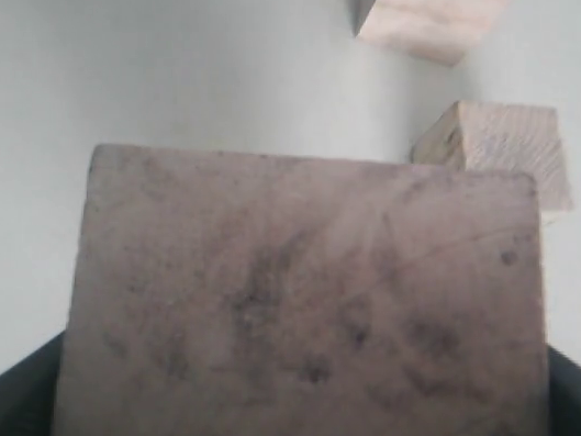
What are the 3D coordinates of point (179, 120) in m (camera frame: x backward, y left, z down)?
(-0.264, 0.054, -0.048)

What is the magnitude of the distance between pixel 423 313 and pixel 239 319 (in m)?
0.026

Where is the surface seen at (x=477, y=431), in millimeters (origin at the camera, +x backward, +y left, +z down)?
(-74, -25, 29)

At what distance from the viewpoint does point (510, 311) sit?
0.078 meters

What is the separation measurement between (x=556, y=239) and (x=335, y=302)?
252 millimetres

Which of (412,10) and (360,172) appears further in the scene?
(412,10)

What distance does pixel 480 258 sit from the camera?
0.260ft

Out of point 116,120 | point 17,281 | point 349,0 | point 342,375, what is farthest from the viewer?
point 349,0

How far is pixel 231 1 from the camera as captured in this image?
0.946 feet

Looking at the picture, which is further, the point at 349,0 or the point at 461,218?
the point at 349,0

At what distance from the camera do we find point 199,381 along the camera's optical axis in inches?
2.89

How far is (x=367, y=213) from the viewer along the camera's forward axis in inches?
3.12

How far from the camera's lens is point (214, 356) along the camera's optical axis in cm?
7.4

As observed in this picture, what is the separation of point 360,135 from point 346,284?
21.3 centimetres

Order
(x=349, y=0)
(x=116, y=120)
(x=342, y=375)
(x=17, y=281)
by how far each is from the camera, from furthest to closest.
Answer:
(x=349, y=0) → (x=116, y=120) → (x=17, y=281) → (x=342, y=375)

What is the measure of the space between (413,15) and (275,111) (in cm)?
8.4

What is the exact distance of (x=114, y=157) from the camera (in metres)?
0.081

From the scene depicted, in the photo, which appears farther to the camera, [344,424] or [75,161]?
[75,161]

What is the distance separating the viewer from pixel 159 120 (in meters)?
0.262

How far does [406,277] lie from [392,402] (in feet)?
0.056

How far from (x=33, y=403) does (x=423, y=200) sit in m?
0.061

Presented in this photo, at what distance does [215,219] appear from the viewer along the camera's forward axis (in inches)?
3.09

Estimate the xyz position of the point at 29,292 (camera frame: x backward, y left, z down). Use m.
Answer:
(-0.231, 0.110, 0.031)
